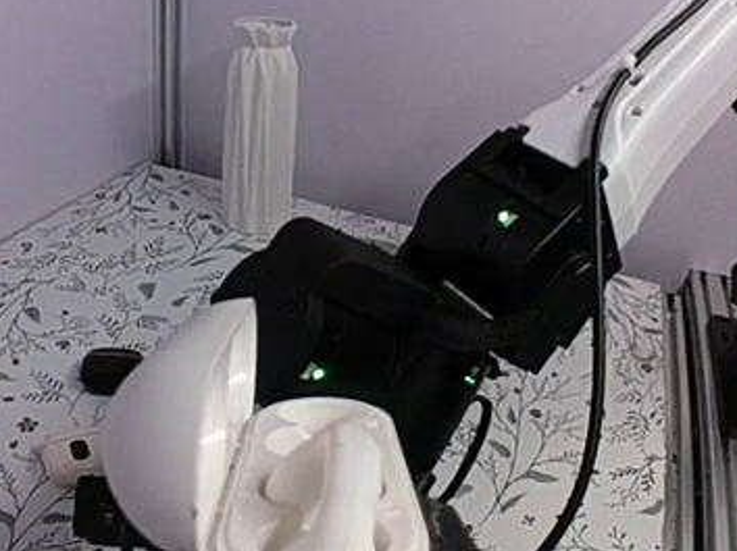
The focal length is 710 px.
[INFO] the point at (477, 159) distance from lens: 32 centimeters
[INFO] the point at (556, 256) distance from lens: 28 centimeters
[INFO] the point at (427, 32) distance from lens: 80 centimeters
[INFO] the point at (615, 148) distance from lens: 29 centimeters
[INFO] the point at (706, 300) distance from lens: 77 centimeters
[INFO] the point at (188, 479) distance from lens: 7 centimeters
